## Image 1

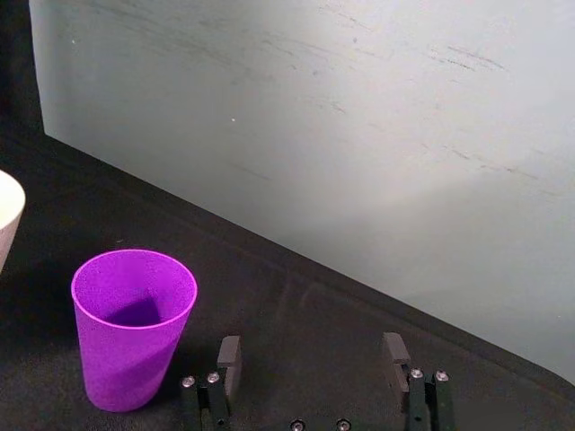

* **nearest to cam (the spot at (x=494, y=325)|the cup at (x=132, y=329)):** cup at (x=132, y=329)
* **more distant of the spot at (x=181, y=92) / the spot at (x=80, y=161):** spot at (x=181, y=92)
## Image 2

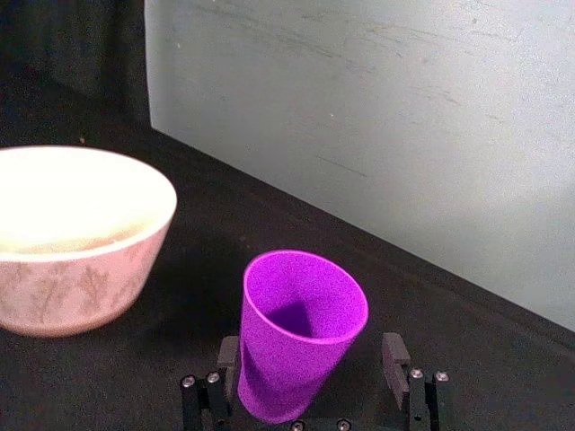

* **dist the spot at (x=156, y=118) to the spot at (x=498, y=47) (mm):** 784
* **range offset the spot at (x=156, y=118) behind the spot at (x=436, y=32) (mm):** 375
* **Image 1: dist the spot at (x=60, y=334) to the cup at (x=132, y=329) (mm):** 133
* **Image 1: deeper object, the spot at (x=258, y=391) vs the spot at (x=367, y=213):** spot at (x=367, y=213)
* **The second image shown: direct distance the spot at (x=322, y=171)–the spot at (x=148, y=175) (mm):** 529
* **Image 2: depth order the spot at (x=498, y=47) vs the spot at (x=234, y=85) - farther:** spot at (x=234, y=85)
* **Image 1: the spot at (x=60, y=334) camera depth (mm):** 256
